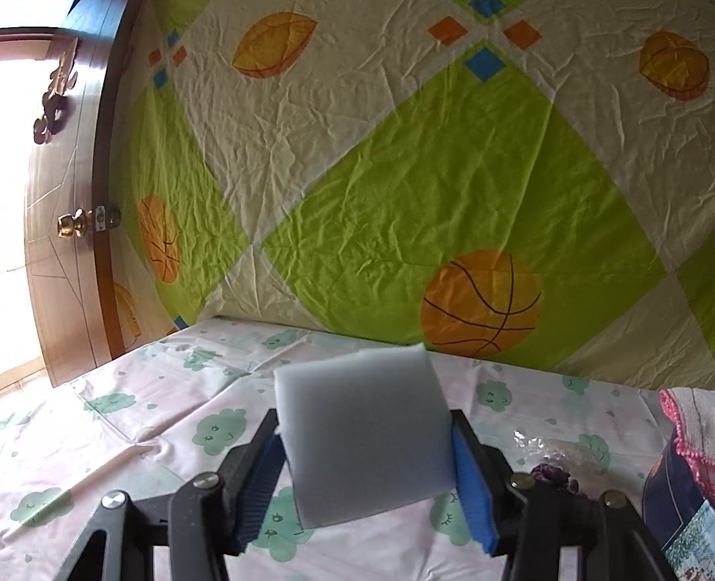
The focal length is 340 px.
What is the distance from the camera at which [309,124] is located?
1.301ft

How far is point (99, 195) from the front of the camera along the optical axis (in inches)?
21.23

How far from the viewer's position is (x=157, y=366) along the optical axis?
1.233 feet

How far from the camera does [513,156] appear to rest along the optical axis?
321mm

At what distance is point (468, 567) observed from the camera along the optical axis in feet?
0.45

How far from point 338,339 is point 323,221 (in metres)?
0.17

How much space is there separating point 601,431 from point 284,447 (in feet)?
1.11

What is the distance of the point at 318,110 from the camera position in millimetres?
388

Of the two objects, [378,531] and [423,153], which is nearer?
[378,531]

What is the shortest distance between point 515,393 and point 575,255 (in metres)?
0.18

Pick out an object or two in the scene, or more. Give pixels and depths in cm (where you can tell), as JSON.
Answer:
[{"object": "dark purple scrunchie", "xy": [551, 475]}, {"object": "crumpled clear wrapper", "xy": [548, 445]}, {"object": "wooden door", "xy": [70, 222]}, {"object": "white sponge block", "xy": [364, 434], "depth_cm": 9.4}, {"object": "cloud-print sheet", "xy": [119, 450], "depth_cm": 21.1}]

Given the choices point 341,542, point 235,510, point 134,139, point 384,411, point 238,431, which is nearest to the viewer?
point 235,510

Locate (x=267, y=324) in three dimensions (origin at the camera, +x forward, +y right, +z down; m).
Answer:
(0.528, -0.147, 0.054)

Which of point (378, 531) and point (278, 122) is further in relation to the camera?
point (278, 122)

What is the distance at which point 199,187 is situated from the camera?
1.579 feet

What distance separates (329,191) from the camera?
40.9cm

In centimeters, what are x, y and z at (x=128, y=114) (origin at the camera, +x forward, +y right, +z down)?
(51.6, -48.7, -39.7)

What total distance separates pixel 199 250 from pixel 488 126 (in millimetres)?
467
